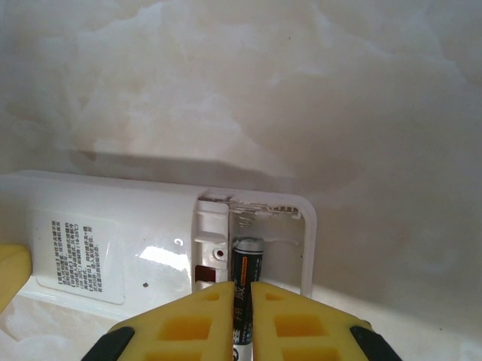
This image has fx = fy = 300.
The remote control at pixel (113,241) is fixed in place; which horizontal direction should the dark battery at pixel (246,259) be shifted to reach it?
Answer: Left
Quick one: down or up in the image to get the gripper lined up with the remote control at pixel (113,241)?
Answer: Up
